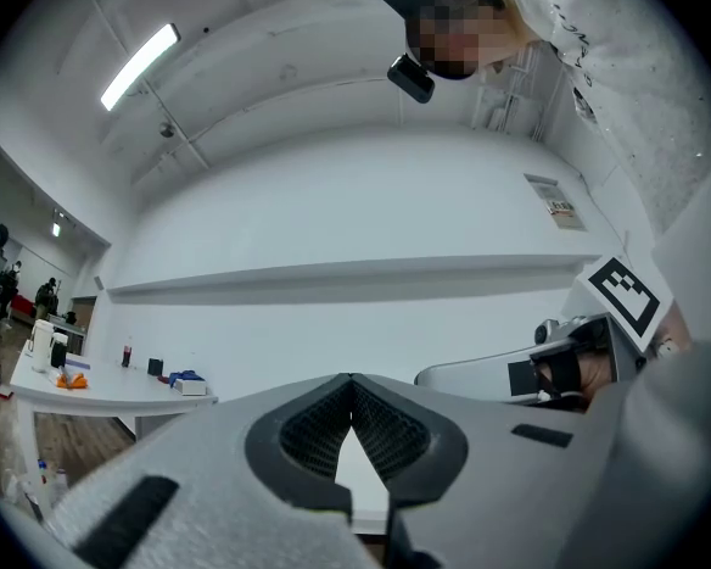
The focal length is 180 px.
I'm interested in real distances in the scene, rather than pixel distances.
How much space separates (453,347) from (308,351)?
0.719 metres

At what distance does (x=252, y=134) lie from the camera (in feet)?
4.990

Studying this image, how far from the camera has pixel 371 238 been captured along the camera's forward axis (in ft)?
3.011

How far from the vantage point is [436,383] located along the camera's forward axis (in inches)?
4.00

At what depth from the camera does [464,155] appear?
1167 mm

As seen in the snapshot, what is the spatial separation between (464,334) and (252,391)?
1.138m

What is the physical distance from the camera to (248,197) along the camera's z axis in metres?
1.240

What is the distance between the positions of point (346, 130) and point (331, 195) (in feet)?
3.468

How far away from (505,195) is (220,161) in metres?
2.934

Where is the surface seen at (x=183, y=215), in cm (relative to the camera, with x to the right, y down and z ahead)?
(-173.6, -70.7, 137.1)

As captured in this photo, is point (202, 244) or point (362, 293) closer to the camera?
point (362, 293)

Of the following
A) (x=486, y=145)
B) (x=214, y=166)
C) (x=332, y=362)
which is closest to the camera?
(x=332, y=362)

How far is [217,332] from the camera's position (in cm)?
98.7

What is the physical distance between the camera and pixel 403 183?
1.072 m

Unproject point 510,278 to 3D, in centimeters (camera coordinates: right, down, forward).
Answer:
(91.5, -3.6, 90.6)

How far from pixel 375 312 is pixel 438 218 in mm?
612

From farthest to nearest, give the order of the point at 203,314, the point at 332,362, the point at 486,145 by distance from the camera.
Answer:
1. the point at 486,145
2. the point at 203,314
3. the point at 332,362

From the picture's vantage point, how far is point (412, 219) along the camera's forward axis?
93.9 centimetres

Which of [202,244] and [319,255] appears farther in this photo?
[202,244]

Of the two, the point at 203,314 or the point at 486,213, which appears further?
the point at 203,314

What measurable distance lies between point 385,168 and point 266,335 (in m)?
1.327

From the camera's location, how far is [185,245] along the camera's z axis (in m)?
1.149

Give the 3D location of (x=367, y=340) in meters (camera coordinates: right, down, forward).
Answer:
(0.058, 0.275, 0.880)
